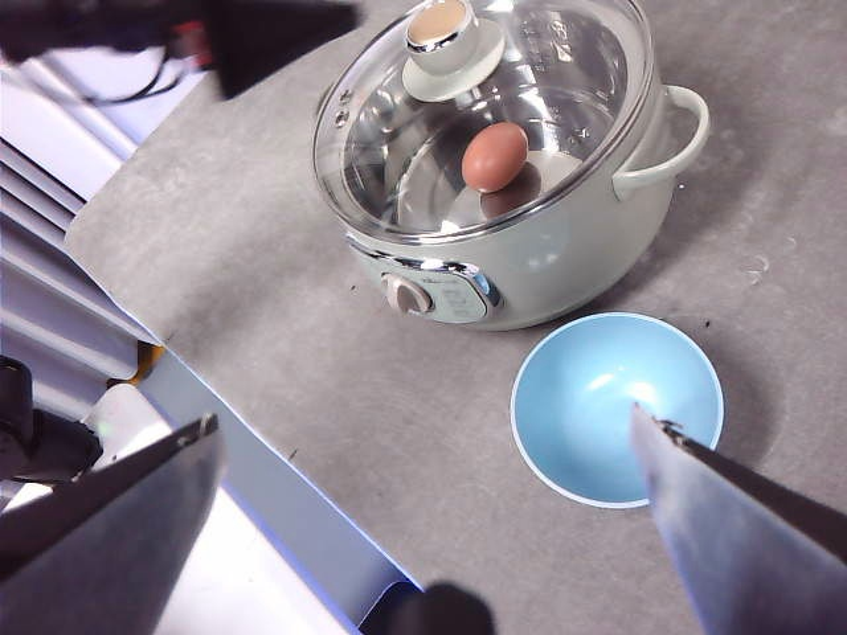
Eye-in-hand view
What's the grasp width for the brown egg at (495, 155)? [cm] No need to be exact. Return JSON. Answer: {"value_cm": 4}
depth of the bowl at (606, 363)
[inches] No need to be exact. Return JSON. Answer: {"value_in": 16}
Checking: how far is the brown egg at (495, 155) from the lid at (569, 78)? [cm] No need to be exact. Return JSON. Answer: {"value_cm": 8}
